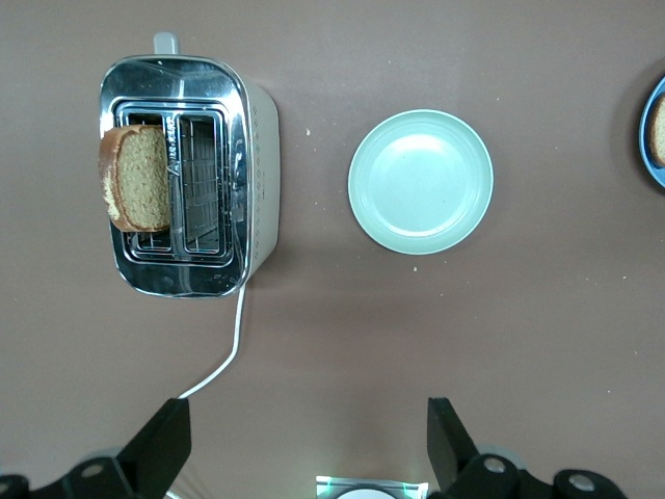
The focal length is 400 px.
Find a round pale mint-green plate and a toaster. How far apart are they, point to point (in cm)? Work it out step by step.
Round pale mint-green plate: pixel (421, 177), depth ≈ 57.0 cm
Toaster: pixel (218, 120), depth ≈ 39.2 cm
Gap across the image ≈ 23.7 cm
Depth gap = 57.0 - 39.2 = 17.8 cm
Straight-line distance = √(gap across the image² + depth gap²) = √(23.7² + 17.8²) = 29.6 cm
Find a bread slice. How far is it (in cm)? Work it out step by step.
Location: (132, 151)
Edge pixels: (130, 126), (137, 231)
Span in the image = √((137 - 130)² + (231 - 126)²) = 105 px
Real span ≈ 10.0 cm
Distance from the camera = focal length × real span / span in the image = 400 × 10.0 / 105 = 38.1 cm
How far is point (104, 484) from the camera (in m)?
0.097
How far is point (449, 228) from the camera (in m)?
0.580
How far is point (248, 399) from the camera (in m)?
0.678
